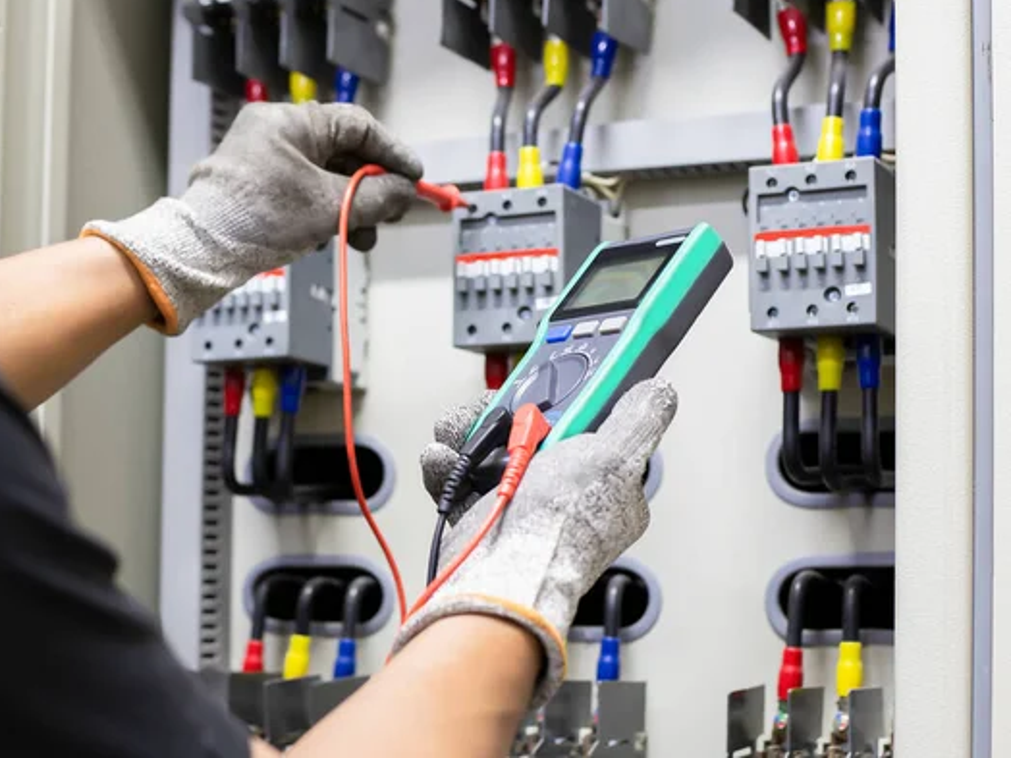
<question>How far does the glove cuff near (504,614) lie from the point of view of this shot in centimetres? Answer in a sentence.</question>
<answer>It's 133 cm away.</answer>
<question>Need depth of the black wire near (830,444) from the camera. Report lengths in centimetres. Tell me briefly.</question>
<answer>Depth: 178 cm.</answer>
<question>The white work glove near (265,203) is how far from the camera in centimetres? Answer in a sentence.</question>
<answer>I'd estimate 173 cm.</answer>
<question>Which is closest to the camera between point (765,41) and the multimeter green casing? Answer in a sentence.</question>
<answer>The multimeter green casing is closest.</answer>
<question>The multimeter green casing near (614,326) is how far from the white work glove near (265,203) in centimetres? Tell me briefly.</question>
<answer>30 cm or so.</answer>
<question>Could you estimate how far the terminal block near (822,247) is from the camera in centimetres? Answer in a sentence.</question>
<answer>The terminal block near (822,247) sits about 174 cm away.</answer>
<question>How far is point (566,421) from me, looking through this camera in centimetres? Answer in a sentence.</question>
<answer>The camera is 150 cm from point (566,421).</answer>
